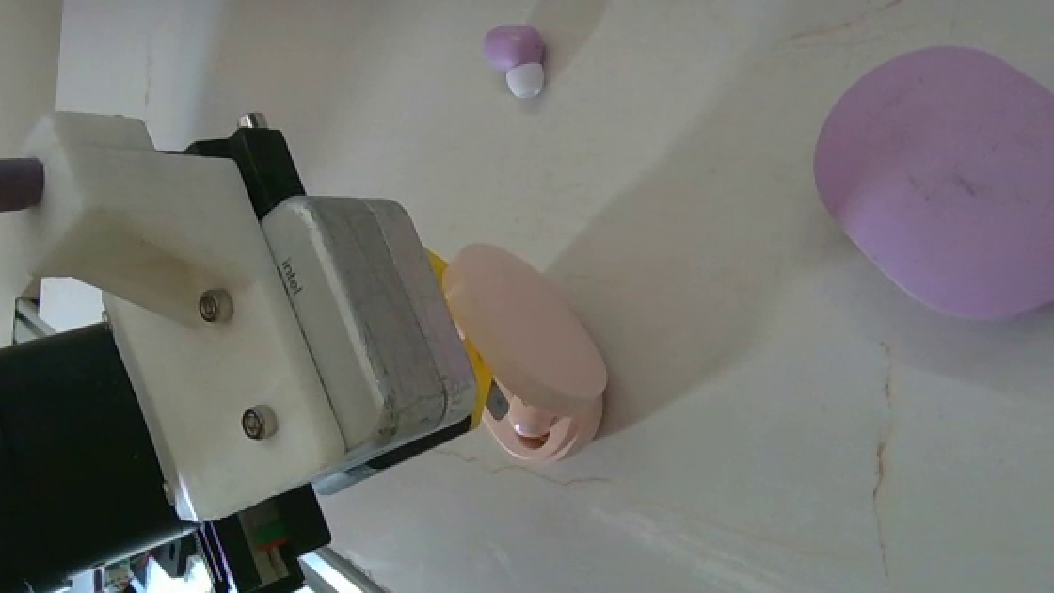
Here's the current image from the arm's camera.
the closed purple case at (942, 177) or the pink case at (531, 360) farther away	The pink case.
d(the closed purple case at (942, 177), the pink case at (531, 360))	9.6 centimetres.
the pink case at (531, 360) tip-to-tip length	6.4 centimetres.
